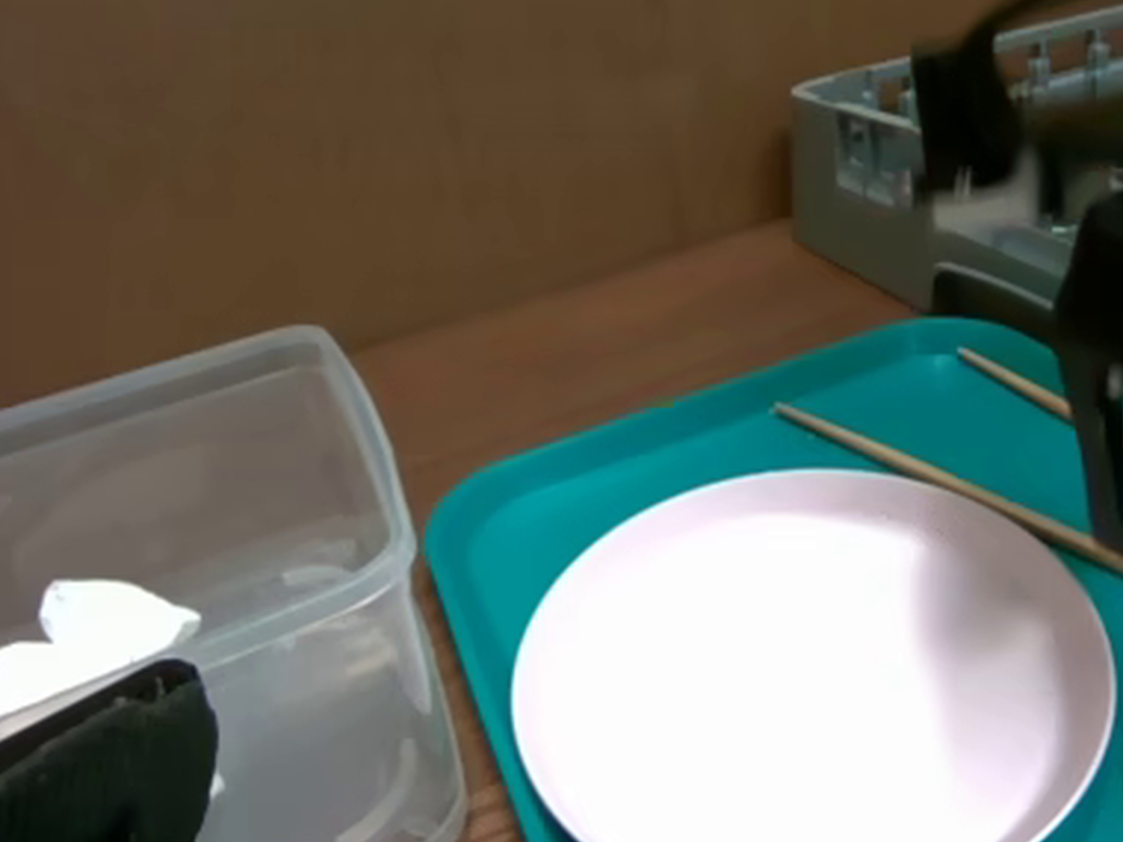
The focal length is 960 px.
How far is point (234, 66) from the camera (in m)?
0.518
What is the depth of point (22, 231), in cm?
50.6
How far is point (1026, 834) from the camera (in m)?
0.249
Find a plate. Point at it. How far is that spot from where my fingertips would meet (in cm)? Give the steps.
Where the fingertips would meet: pixel (666, 715), depth ≈ 9.5 cm
Plate: pixel (814, 680), depth ≈ 31.4 cm
Forward = object depth - fingertip depth = 31.4 - 9.5 = 21.9 cm
Right of the fingertips ≈ 4.6 cm
Down from the fingertips ≈ 6.6 cm
Distance = √(forward² + right² + down²) = √(21.9² + 4.6² + 6.6²) = 23.3 cm
